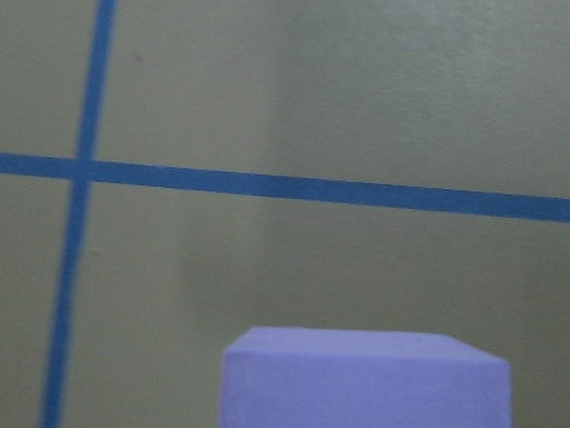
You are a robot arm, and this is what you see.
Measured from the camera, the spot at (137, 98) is 28.7 cm away.
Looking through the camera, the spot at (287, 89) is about 27.3 cm away.
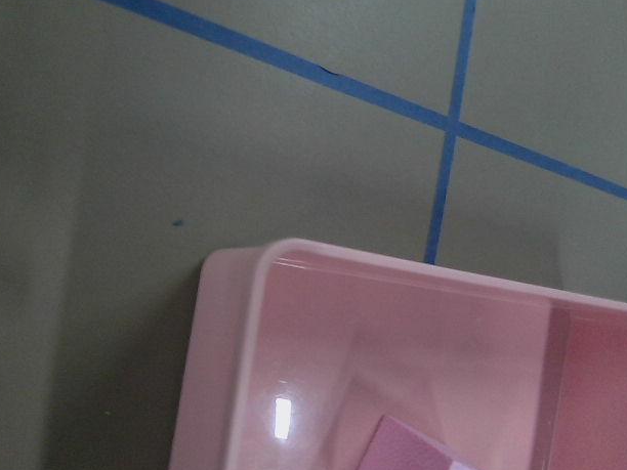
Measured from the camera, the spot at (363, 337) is 29.4 cm away.
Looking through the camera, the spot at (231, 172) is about 25.3 cm away.
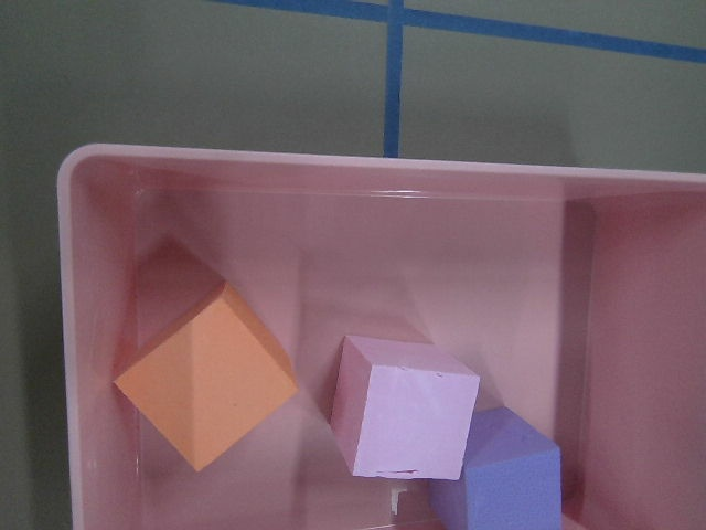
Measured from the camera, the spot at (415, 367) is 27.8 cm away.
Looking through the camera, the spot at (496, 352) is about 35.3 cm away.
